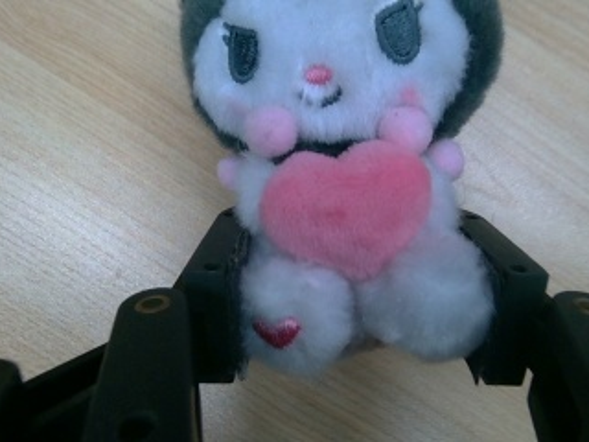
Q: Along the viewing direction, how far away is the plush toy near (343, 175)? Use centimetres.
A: The plush toy near (343, 175) sits 6.4 cm from the camera.
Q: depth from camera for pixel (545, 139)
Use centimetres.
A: From the lens, pixel (545, 139) is about 12.2 cm away.
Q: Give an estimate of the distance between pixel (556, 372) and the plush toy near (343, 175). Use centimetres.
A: Taking depth into account, pixel (556, 372) and the plush toy near (343, 175) are 4.7 cm apart.
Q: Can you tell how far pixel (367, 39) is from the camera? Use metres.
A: In camera coordinates, pixel (367, 39) has a depth of 0.063 m.
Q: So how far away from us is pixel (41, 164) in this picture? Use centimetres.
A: The range from the camera to pixel (41, 164) is 12.2 cm.
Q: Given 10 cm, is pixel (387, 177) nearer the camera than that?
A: Yep
